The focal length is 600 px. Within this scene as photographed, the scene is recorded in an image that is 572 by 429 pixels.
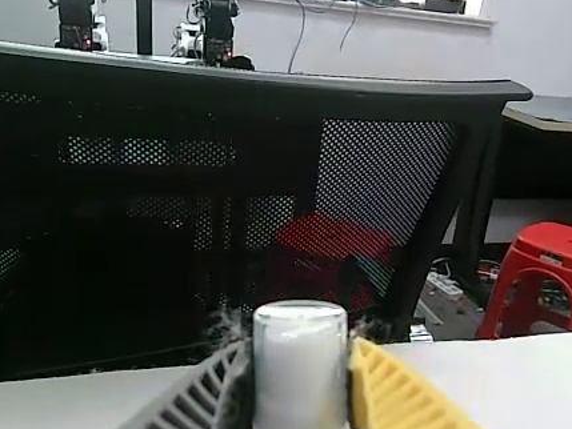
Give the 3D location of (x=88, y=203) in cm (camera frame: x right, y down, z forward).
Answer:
(-15.8, -0.9, 49.4)

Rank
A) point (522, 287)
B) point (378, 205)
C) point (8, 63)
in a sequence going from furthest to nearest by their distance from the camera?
point (522, 287) > point (378, 205) > point (8, 63)

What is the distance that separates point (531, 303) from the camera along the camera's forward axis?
5.787 ft

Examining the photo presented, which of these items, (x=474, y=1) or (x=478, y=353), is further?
(x=474, y=1)

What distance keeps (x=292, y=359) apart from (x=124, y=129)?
340mm

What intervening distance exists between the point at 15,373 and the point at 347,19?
5.829 ft

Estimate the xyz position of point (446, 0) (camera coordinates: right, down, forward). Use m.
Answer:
(0.591, -0.789, 2.222)

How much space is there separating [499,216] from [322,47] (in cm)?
98.6

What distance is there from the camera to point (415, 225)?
0.577 m

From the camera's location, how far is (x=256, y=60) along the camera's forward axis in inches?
81.39

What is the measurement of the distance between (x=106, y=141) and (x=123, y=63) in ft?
0.291

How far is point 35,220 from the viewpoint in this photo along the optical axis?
1.658ft

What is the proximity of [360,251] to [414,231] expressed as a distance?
0.057 m

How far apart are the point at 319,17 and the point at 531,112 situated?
78.2cm

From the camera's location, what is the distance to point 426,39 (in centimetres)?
219.4

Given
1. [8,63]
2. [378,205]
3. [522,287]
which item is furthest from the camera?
[522,287]

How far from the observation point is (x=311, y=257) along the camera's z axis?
0.561 meters

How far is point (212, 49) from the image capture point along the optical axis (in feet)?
3.553

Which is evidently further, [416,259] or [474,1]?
[474,1]

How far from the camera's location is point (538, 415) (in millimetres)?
388

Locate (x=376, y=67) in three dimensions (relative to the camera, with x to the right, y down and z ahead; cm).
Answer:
(32.7, -53.0, 217.1)

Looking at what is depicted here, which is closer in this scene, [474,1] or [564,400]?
[564,400]

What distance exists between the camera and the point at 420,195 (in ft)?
1.783
